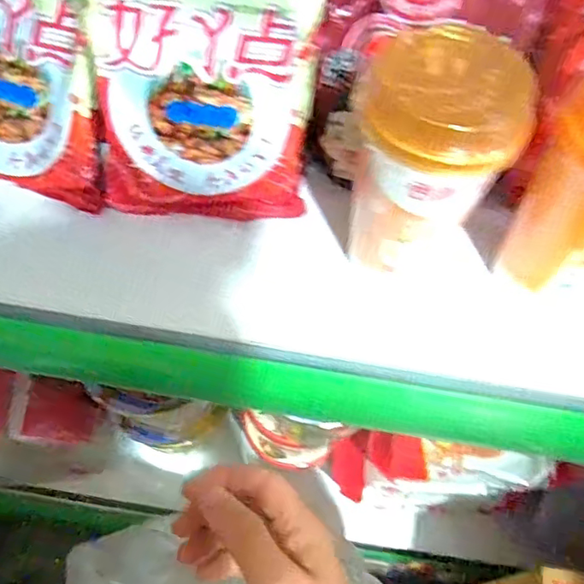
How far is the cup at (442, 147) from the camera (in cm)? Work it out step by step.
Edges: (418, 27), (418, 264)
Actual span ~ 12.7 cm
Span in pixels = 264 - 27 = 237 px
Focal length ~ 550 px
Distance = focal length * actual span / span in pixels = 550 * 12.7 / 237 = 29.5 cm
